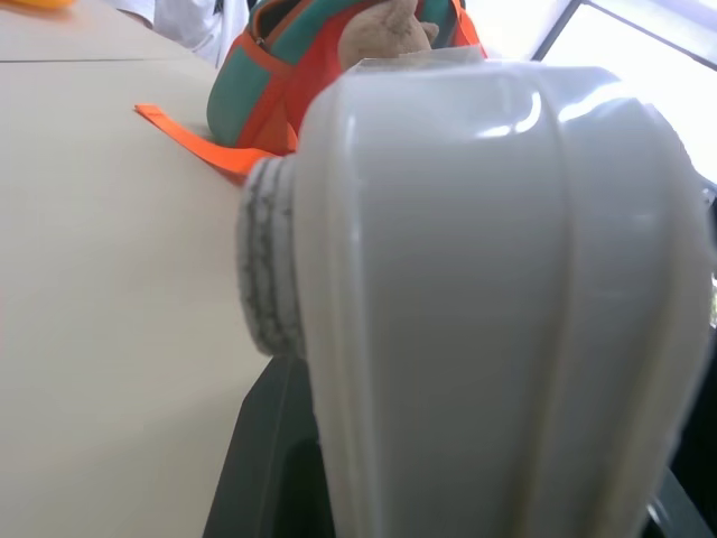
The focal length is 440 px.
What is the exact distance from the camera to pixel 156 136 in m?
0.320

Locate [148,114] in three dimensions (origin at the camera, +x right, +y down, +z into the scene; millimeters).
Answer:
(-164, -122, 342)

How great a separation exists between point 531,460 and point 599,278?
0.027 metres

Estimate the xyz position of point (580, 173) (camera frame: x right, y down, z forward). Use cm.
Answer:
(2.8, -1.2, 5.5)

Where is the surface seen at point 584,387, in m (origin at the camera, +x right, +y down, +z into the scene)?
(0.030, 0.015, 0.057)

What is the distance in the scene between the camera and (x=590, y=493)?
62 mm

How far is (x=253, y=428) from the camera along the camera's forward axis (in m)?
0.062

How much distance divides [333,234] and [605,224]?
1.32 inches

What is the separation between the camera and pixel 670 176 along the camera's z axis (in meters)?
0.052

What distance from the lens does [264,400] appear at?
0.066m

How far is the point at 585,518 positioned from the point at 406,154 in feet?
0.189

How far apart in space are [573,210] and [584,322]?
14 mm

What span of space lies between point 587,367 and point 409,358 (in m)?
0.023

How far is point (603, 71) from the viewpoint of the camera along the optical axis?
0.064 meters

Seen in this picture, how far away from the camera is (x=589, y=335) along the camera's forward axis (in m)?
0.056

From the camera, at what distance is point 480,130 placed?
57mm

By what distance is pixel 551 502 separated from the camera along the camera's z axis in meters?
0.062
